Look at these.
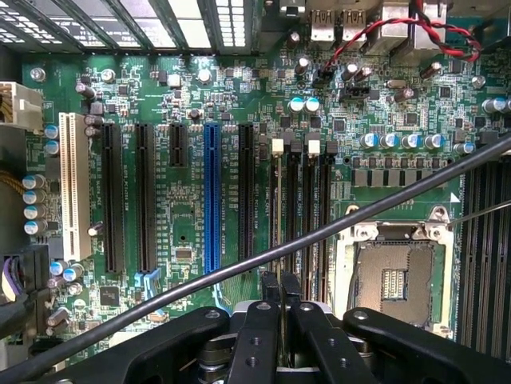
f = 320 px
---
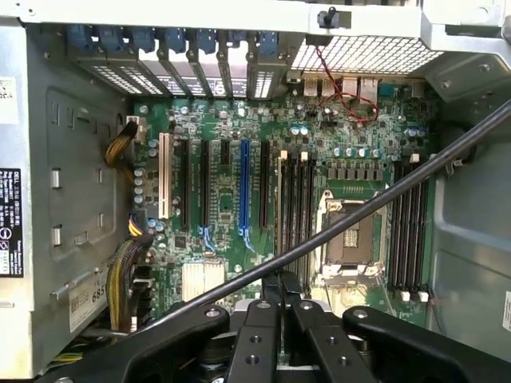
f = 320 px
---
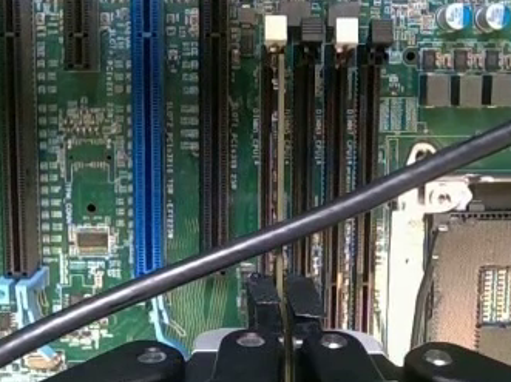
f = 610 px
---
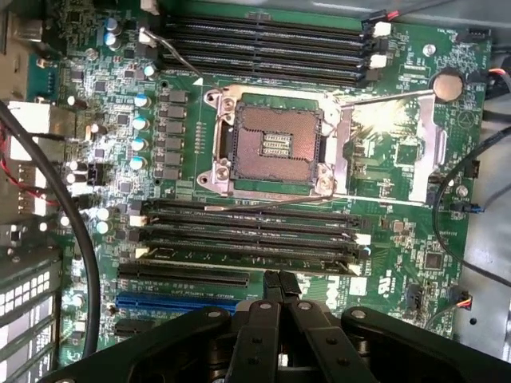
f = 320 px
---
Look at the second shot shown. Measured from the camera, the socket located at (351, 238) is 33.9 cm away.
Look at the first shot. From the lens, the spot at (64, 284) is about 19.7 cm away.
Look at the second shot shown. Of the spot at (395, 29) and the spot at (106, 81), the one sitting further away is the spot at (106, 81).
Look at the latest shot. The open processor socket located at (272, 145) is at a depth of 21.5 cm.
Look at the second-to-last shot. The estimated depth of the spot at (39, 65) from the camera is 18.6 cm.
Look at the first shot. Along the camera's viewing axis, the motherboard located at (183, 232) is 19.8 cm out.
